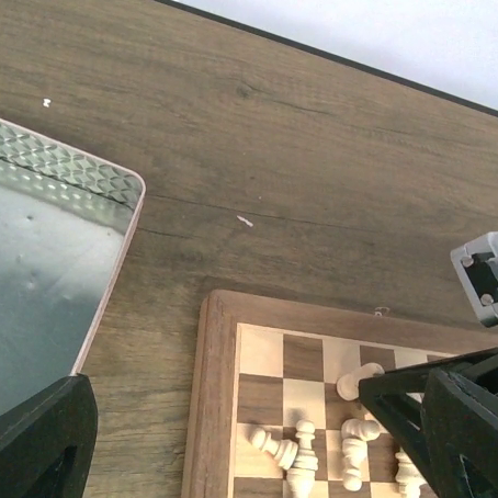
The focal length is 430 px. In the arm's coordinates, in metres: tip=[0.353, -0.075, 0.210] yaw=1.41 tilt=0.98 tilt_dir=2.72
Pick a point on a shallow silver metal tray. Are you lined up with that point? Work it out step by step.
Shallow silver metal tray: at (20, 222)
Going straight down, the gripper lands at: (142, 448)
Gap right in the image ≈ -0.099 m
Gap up in the image ≈ 0.136 m
Image right, in the arm's axes = (cos(yaw), sin(yaw)) = (cos(1.41), sin(1.41)) = (0.160, 0.987)
Image up, in the arm's axes = (-sin(yaw), cos(yaw)) = (-0.987, 0.160)
Move = gap right * image right + gap up * image up = -0.099 * (0.160, 0.987) + 0.136 * (-0.987, 0.160) = (-0.150, -0.076) m
Target = tip + move = (0.353, -0.075) + (-0.150, -0.076) = (0.203, -0.151) m
Length of the move = sqrt((-0.150)^2 + (-0.076)^2) = 0.168 m
Lined up (within 0.02 m)? 0.168 >= 0.02, so no
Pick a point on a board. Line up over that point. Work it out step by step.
Board: at (271, 359)
Going straight down, the gripper lands at: (142, 448)
Gap right in the image ≈ 0.074 m
Gap up in the image ≈ 0.055 m
Image right, in the arm's axes = (cos(yaw), sin(yaw)) = (cos(1.41), sin(1.41)) = (0.160, 0.987)
Image up, in the arm's axes = (-sin(yaw), cos(yaw)) = (-0.987, 0.160)
Move = gap right * image right + gap up * image up = 0.074 * (0.160, 0.987) + 0.055 * (-0.987, 0.160) = (-0.042, 0.082) m
Target = tip + move = (0.353, -0.075) + (-0.042, 0.082) = (0.311, 0.007) m
Length of the move = sqrt((-0.042)^2 + 0.082^2) = 0.092 m
Lined up already (within 0.02 m)? 0.092 >= 0.02, so no
